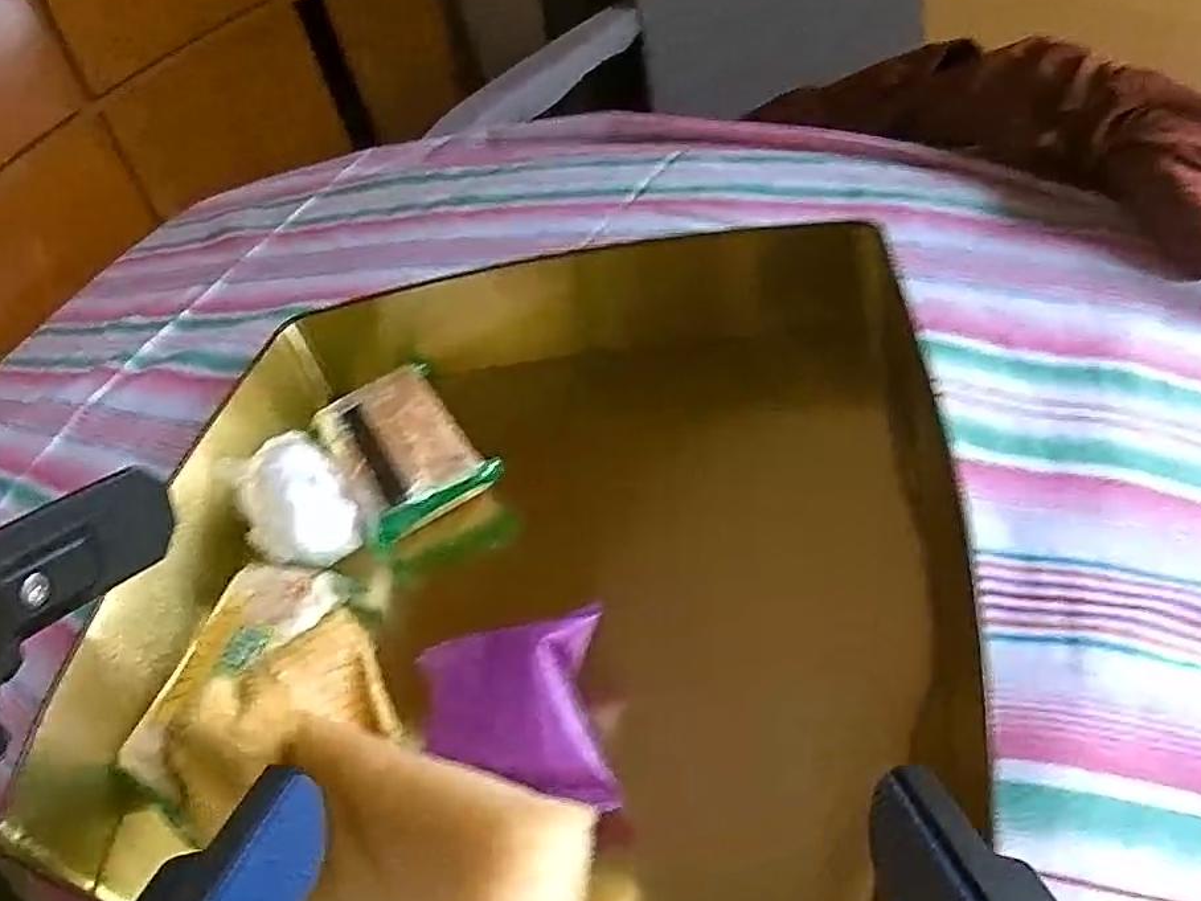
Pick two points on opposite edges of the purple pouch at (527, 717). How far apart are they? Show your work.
True span ≈ 4.4 cm
Edge pixels: (423, 730), (588, 711)
Span in pixels = √((588 - 423)² + (730 - 711)²) = 166 px
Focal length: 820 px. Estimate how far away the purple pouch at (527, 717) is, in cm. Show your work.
Distance from the camera = focal length · true span / span in pixels = 820 · 4.4 / 166 = 21.7 cm
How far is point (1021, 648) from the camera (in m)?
0.211
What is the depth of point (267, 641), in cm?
25.8
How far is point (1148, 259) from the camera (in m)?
0.310
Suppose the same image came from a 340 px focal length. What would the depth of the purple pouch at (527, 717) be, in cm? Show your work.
Distance from the camera = focal length · true span / span in pixels = 340 · 4.4 / 166 = 9.0 cm
